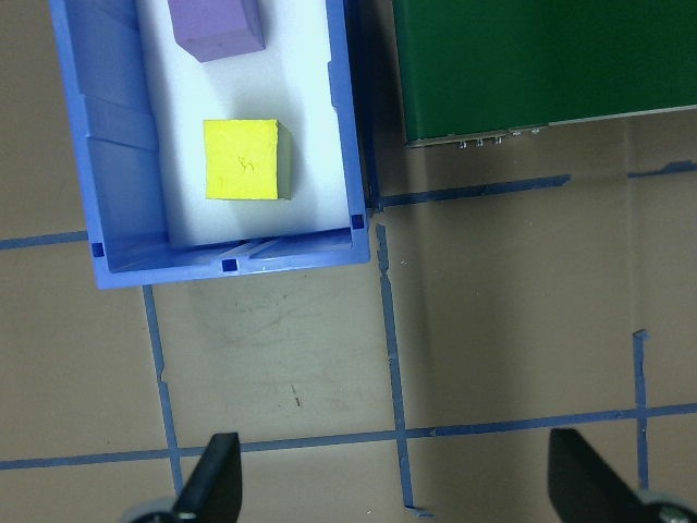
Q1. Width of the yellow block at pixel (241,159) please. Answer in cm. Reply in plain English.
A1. Looks like 7.3 cm.

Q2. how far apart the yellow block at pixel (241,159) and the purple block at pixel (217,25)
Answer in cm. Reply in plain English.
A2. 10.7 cm

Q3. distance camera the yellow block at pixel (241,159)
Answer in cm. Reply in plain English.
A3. Maybe 40.8 cm.

